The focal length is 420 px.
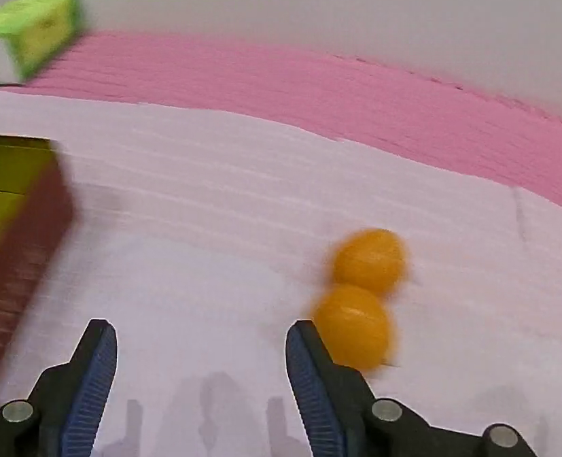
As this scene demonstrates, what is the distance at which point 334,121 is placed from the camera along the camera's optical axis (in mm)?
314

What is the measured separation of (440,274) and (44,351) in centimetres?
20.8

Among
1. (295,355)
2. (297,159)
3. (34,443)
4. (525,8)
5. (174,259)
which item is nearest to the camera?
(34,443)

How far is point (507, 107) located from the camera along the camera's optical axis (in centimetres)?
36.5

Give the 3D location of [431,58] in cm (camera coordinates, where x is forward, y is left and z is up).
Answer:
(37.4, -15.5, 16.5)

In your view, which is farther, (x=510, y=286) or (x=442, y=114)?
(x=442, y=114)

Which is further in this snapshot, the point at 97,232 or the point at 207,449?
the point at 97,232

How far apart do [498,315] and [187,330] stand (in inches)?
6.49

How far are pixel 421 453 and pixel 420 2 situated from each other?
15.10 inches

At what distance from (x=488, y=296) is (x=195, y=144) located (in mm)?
211

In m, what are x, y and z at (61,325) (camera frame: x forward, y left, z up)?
(0.179, 0.104, -0.048)

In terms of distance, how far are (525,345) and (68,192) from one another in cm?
26.7

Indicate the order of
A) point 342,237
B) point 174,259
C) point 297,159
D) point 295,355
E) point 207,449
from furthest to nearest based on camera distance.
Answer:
point 297,159 → point 342,237 → point 174,259 → point 207,449 → point 295,355

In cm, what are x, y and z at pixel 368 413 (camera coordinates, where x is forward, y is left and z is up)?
(8.0, -2.0, -3.8)

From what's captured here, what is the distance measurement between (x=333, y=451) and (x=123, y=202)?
0.666 ft

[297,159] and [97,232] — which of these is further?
[297,159]

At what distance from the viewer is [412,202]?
259 mm

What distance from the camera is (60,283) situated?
0.196 meters

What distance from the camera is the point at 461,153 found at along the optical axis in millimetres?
305

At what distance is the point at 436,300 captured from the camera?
21.0cm

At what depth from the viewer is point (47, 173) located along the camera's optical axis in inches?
7.29

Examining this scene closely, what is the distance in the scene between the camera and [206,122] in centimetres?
30.0

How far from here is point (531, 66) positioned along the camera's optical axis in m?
0.347
